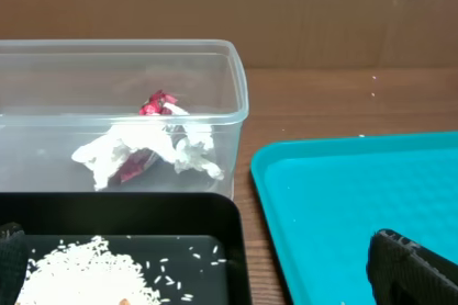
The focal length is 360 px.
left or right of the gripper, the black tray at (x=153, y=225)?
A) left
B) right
A) left
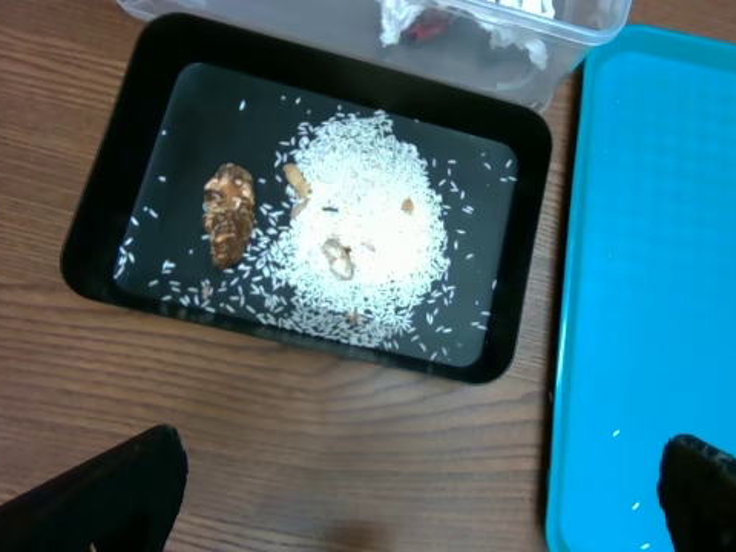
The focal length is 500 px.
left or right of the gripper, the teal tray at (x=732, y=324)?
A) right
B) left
A) right
